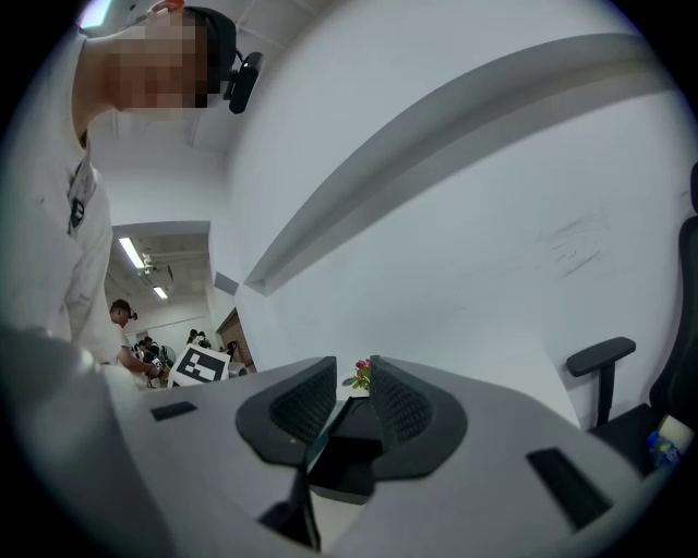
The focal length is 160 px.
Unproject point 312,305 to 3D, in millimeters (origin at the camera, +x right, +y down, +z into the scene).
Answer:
(-194, 145, 822)

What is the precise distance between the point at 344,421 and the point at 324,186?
2.119 ft

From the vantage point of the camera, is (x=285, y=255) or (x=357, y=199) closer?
(x=357, y=199)

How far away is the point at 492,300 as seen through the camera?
36.0cm

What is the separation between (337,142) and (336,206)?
0.24 m

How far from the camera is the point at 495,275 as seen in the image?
349 millimetres

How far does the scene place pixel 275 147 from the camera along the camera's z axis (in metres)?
0.64

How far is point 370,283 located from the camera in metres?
0.59

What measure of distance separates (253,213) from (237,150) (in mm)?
850

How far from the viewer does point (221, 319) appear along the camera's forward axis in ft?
7.93

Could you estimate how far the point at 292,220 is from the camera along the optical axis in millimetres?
605

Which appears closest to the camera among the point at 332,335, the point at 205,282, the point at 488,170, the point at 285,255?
the point at 488,170

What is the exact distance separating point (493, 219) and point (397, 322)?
1.389 ft

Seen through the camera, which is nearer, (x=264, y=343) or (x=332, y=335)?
(x=332, y=335)

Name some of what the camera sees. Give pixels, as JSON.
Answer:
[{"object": "black box", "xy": [354, 441]}]

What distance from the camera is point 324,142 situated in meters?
0.44

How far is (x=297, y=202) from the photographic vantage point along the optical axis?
552 millimetres

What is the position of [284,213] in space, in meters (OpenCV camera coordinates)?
(-0.268, -0.260, 0.614)
